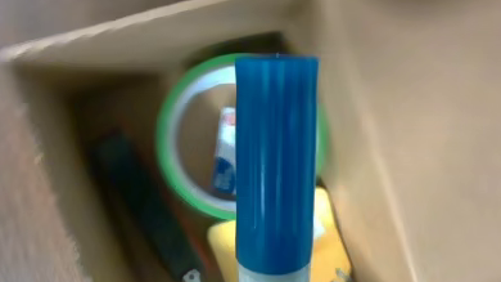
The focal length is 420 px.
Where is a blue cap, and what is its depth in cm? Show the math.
Position in the image: (275, 130)
Edge pixels: (276, 57), (276, 274)
Apparent size = 274 − 57 = 217 px
Actual size ≈ 3.6 cm
Depth = focal length × actual size / apparent size = 420 × 3.6 / 217 = 7.0 cm
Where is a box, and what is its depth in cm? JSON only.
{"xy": [499, 47], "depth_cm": 19.9}
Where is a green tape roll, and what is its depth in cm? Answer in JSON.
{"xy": [212, 74], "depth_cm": 22.2}
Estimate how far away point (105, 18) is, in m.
0.26
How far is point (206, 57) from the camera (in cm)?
25.3
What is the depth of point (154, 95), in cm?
26.3
